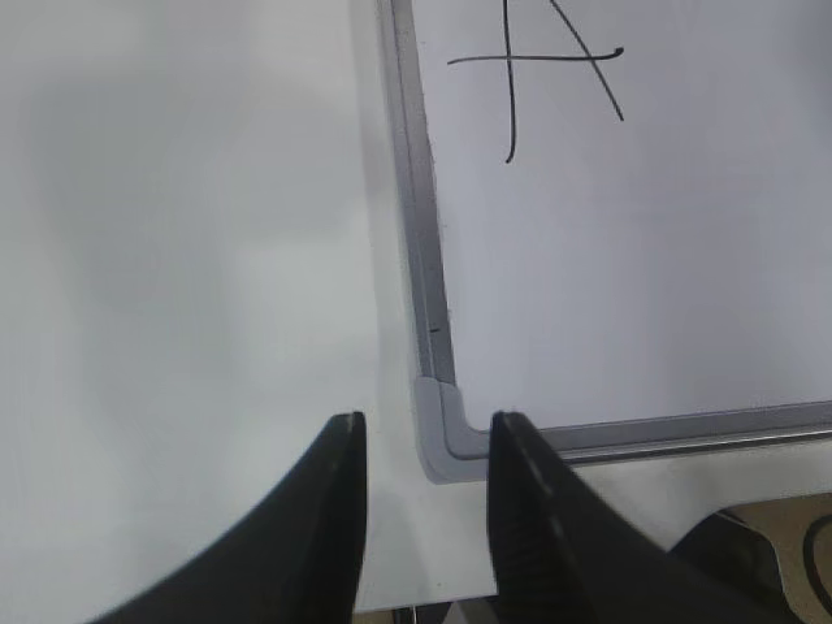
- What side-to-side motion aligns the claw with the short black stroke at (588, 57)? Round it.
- Estimate: 10cm to the right.
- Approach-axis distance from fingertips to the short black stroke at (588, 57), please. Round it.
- Roughly 33cm ahead of the tips.
